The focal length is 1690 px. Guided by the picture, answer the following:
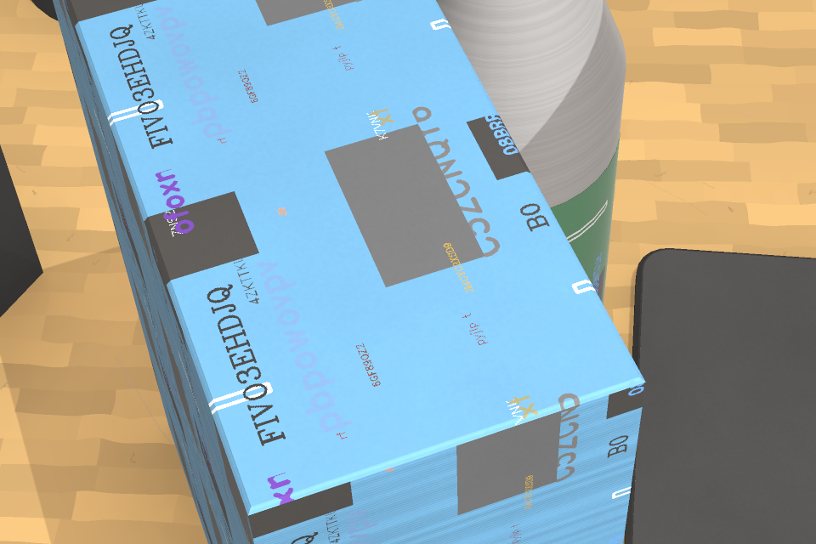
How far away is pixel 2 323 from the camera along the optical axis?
0.534 meters

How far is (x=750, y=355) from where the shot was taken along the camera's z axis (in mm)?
507

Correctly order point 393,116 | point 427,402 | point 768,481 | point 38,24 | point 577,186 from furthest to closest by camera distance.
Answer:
point 38,24, point 768,481, point 577,186, point 393,116, point 427,402

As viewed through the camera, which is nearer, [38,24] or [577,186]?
[577,186]

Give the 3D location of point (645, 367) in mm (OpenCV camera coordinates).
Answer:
(71, 29, 506)

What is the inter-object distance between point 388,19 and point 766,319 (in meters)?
0.250

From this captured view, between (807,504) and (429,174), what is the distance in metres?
0.240

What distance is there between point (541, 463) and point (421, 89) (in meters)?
0.070

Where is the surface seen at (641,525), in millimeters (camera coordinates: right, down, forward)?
(65, 71, 474)

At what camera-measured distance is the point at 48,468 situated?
1.643ft

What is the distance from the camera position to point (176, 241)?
271mm

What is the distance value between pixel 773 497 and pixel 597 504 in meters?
0.214

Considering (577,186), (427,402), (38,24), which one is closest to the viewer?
(427,402)

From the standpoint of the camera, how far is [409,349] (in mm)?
256

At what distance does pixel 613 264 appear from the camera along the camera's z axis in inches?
21.25

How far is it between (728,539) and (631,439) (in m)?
0.218

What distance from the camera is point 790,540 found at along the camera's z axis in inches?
18.48

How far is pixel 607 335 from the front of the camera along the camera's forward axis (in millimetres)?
257

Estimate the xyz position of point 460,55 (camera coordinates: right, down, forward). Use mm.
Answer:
(9, -37, 294)

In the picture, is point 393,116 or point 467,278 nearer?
point 467,278

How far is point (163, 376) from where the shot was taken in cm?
41.4

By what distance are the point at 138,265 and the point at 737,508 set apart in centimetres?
20.3

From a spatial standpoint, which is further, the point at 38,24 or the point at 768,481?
the point at 38,24
